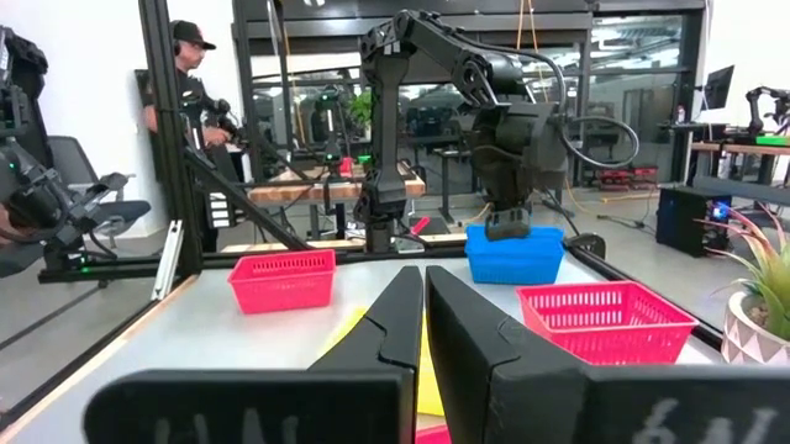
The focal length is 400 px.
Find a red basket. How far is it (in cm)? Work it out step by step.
Location: (280, 281)
Endpoints: (233, 287), (332, 276)
Apparent size = √((332 - 233)² + (287 - 276)²) = 100 px
Actual size ≈ 13.8 cm
Depth = focal length · actual size / apparent size = 400 · 13.8 / 100 = 55.2 cm
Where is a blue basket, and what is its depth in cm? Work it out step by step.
Location: (511, 260)
Endpoints: (467, 254), (562, 256)
Apparent size = √((562 - 467)² + (256 - 254)²) = 95 px
Actual size ≈ 13.9 cm
Depth = focal length · actual size / apparent size = 400 · 13.9 / 95 = 58.5 cm
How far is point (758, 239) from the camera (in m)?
0.240
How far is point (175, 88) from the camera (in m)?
0.688
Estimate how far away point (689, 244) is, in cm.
285.4
